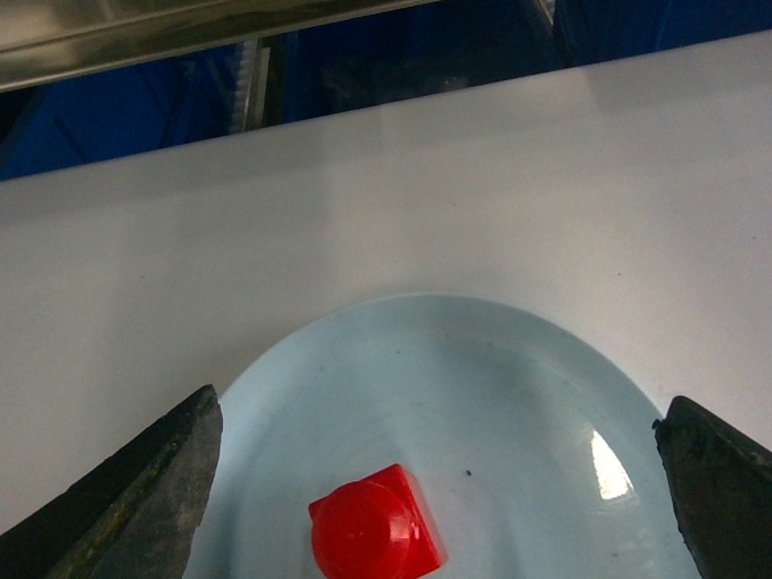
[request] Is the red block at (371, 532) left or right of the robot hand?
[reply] Left, I think.
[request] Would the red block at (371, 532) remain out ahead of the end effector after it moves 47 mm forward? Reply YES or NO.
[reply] NO
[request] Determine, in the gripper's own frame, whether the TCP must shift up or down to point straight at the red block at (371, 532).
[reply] Go down.
